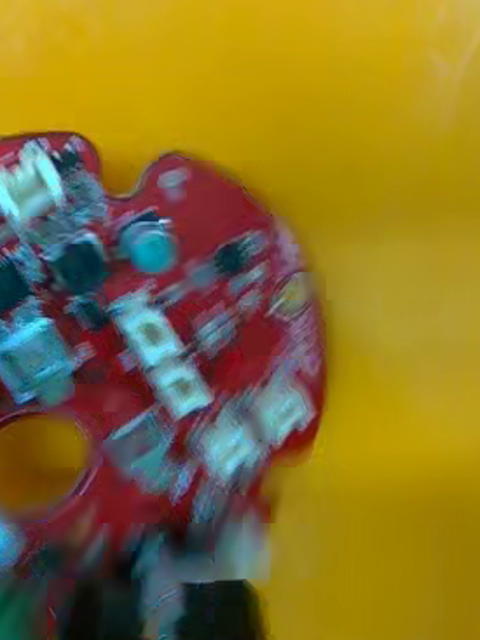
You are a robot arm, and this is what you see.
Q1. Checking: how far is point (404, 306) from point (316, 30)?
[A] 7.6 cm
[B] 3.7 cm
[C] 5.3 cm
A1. C

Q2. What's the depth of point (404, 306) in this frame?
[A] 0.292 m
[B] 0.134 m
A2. B

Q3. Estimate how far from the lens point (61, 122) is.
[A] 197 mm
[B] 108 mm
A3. B

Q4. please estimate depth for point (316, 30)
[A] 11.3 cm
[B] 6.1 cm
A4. A

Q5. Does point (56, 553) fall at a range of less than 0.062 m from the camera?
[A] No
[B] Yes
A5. A

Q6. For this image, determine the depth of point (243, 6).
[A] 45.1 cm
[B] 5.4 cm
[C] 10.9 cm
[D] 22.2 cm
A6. C

